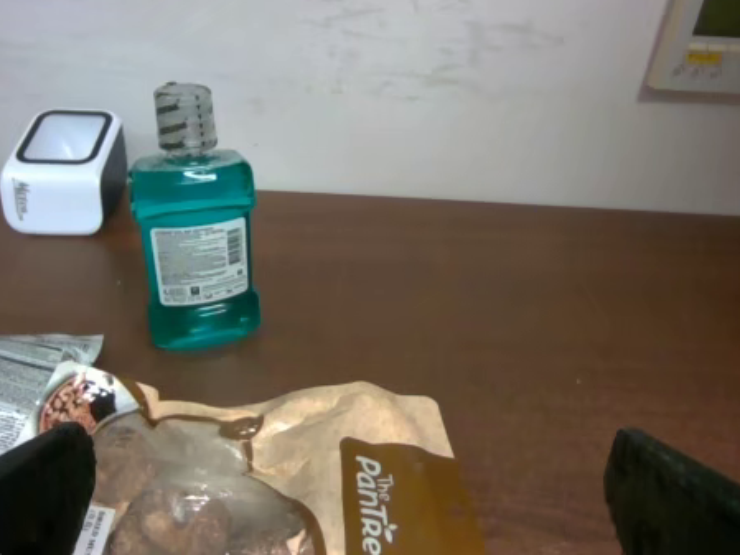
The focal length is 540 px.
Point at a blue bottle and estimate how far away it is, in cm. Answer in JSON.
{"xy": [193, 178], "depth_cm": 31.6}
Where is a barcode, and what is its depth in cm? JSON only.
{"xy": [238, 231], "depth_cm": 34.6}
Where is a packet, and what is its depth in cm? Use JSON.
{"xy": [307, 473], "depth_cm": 24.9}
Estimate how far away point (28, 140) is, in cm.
51.1
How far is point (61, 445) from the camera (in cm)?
8.5
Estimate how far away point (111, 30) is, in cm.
54.7
